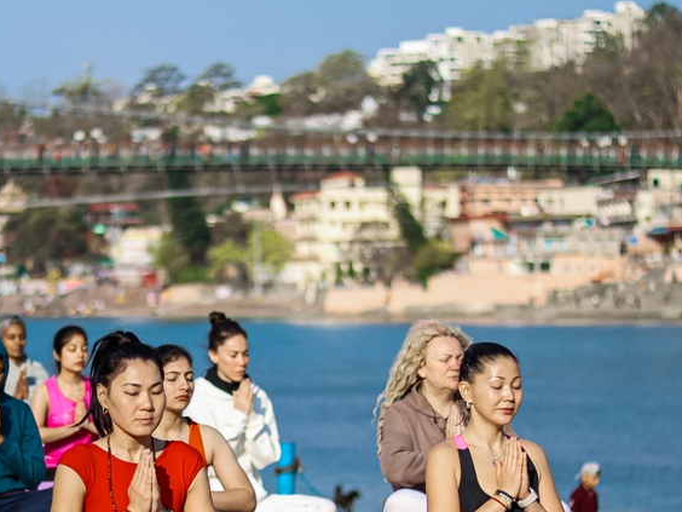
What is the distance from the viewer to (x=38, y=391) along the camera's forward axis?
8.07 m

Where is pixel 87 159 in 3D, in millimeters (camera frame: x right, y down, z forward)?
(-6326, -2417, 46149)

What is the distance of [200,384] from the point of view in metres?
7.32

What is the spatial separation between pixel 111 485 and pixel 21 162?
41238 mm

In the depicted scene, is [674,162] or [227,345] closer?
[227,345]

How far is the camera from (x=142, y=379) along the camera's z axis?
3.93m

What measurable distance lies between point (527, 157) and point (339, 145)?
14.1m

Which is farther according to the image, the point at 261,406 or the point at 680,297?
the point at 680,297

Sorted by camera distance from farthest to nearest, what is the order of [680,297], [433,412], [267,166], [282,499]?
1. [680,297]
2. [267,166]
3. [282,499]
4. [433,412]

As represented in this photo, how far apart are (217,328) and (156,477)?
326cm

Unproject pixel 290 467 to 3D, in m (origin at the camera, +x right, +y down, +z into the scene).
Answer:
(-0.24, 1.03, 8.97)

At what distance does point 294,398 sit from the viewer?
4408 centimetres

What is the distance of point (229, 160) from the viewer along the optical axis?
4739 centimetres

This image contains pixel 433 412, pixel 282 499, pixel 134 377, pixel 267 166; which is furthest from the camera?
pixel 267 166

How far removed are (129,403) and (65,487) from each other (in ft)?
0.77

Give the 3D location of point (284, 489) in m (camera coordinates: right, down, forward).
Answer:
(-0.28, 1.16, 9.19)

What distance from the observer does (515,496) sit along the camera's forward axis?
4.33m

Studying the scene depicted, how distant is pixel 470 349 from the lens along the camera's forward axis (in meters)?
4.42

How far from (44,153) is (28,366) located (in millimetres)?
37853

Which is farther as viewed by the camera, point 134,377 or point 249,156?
point 249,156

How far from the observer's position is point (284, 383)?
50644 mm

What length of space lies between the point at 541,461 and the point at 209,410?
117 inches

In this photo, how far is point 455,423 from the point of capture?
4.88 metres
